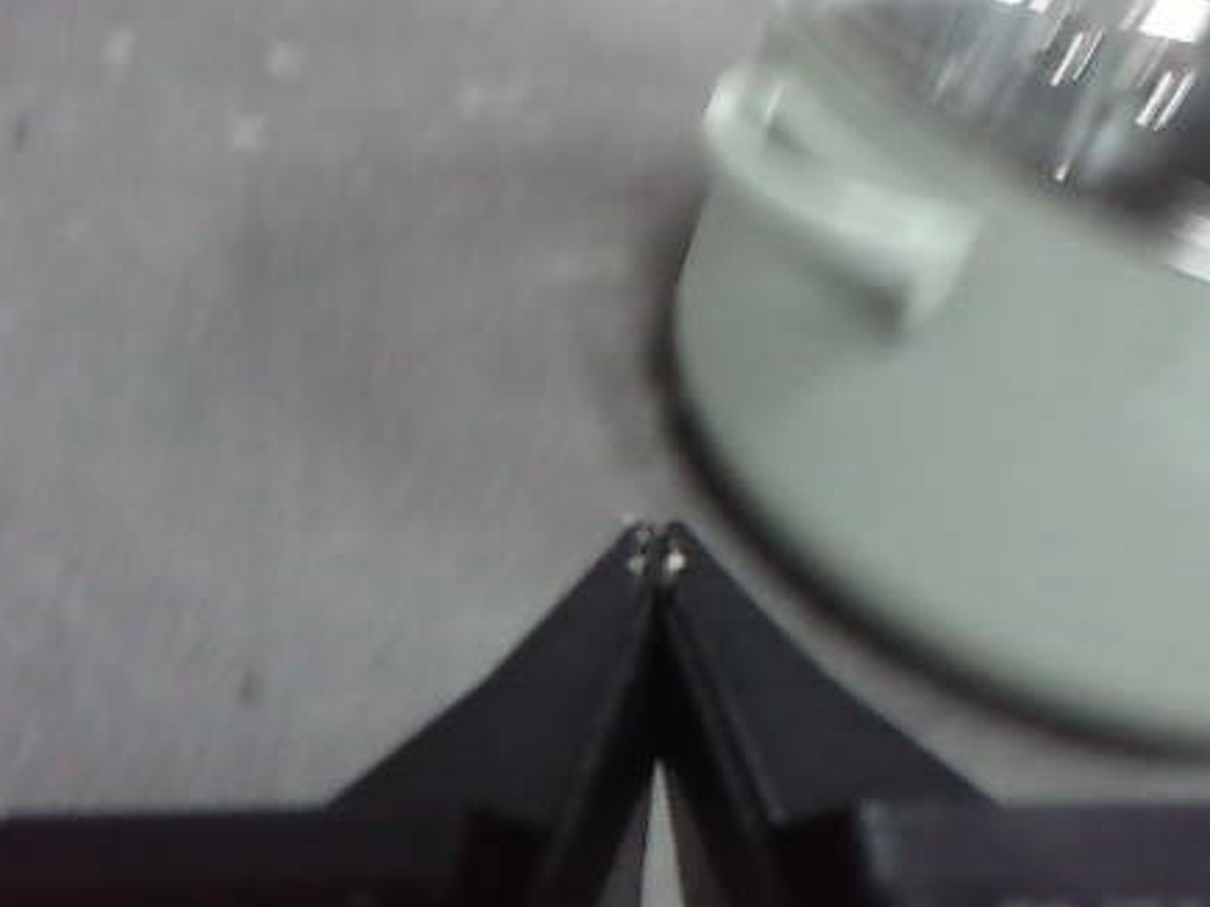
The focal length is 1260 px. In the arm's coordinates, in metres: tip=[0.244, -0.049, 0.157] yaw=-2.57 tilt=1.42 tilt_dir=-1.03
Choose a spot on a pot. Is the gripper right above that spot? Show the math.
Pot: pixel (1100, 335)
Spot straight below the gripper: below the image
Offset right in the image ~ 0.097 m
Offset up in the image ~ 0.119 m
Image right, in the arm's axes = (cos(yaw), sin(yaw)) = (cos(-2.57), sin(-2.57)) = (-0.841, -0.541)
Image up, in the arm's axes = (-sin(yaw), cos(yaw)) = (0.541, -0.841)
Move = offset right * image right + offset up * image up = 0.097 * (-0.841, -0.541) + 0.119 * (0.541, -0.841) = (-0.017, -0.153) m
Target = tip + move = (0.244, -0.049) + (-0.017, -0.153) = (0.227, -0.202) m
Length of the move = sqrt((-0.017)**2 + (-0.153)**2) = 0.154 m
Lined up (within 0.02 m)? 0.154 >= 0.02, so no
